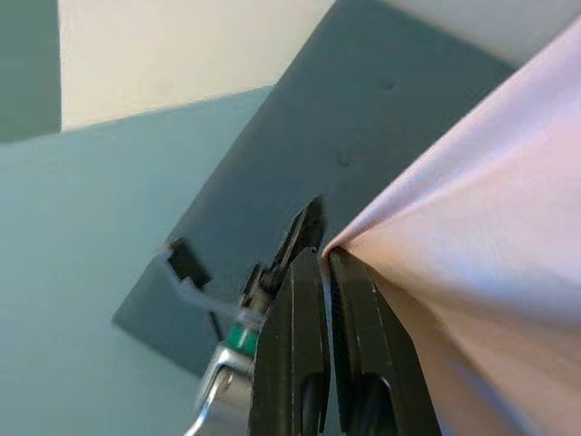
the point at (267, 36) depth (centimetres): 83.8
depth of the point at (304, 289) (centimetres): 8.5
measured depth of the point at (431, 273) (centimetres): 9.1
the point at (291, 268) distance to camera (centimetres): 9.4
